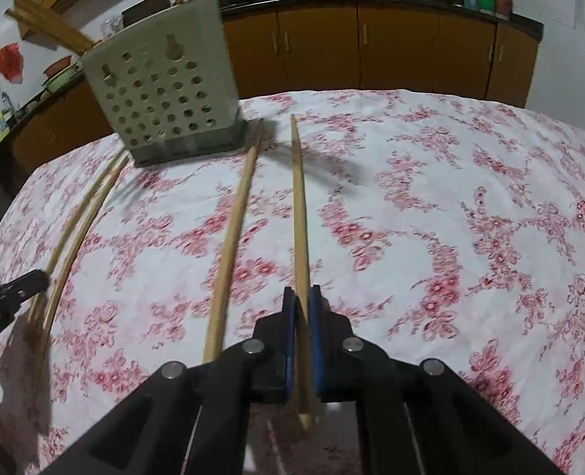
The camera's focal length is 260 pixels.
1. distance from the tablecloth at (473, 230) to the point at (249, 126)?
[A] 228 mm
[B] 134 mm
A
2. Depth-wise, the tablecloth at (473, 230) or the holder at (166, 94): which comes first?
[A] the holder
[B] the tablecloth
B
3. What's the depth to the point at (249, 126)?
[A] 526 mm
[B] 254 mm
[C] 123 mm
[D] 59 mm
B
